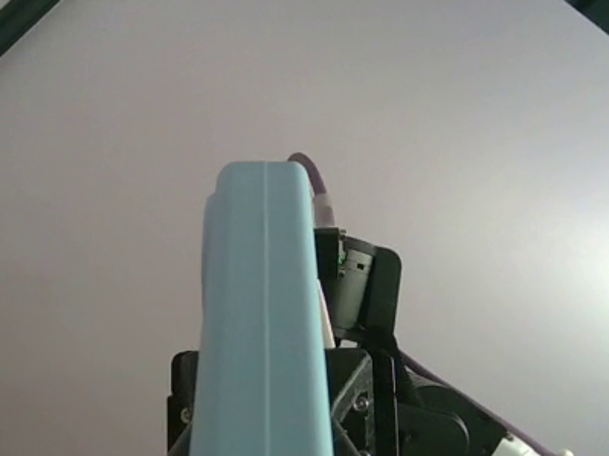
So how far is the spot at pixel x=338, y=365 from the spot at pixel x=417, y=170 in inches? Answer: 21.0 inches
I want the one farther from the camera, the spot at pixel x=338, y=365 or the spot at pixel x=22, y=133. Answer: the spot at pixel x=22, y=133
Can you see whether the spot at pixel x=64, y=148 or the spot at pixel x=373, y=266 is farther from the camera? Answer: the spot at pixel x=64, y=148
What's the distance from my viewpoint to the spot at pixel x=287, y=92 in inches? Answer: 29.3 inches
